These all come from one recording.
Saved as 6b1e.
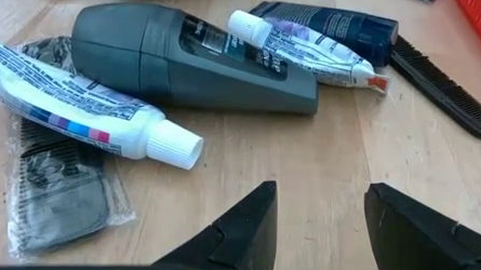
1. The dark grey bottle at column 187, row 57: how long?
roughly 111 mm
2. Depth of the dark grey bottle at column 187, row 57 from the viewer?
roughly 148 mm
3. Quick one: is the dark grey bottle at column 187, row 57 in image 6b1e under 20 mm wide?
no
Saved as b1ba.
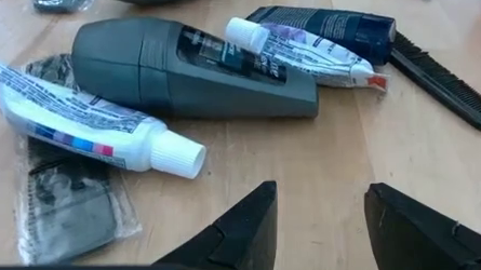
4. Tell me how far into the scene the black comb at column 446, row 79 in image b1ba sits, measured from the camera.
roughly 213 mm
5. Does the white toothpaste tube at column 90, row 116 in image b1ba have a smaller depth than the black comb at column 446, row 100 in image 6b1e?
yes
